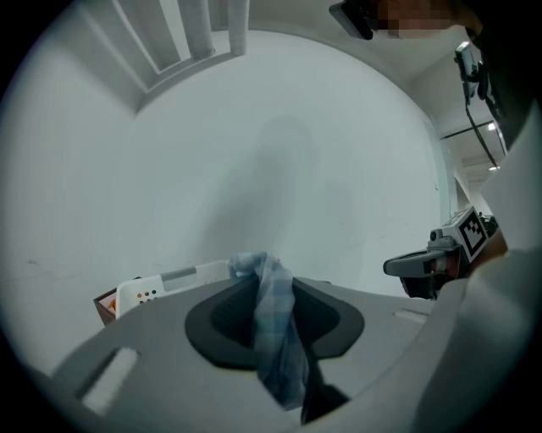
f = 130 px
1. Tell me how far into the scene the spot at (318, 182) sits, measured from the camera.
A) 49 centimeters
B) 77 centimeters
A
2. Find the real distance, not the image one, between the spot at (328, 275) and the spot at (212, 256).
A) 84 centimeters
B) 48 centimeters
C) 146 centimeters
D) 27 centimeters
B
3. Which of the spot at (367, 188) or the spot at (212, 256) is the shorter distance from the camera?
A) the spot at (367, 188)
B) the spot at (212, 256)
B
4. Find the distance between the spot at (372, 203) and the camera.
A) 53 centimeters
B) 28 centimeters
A
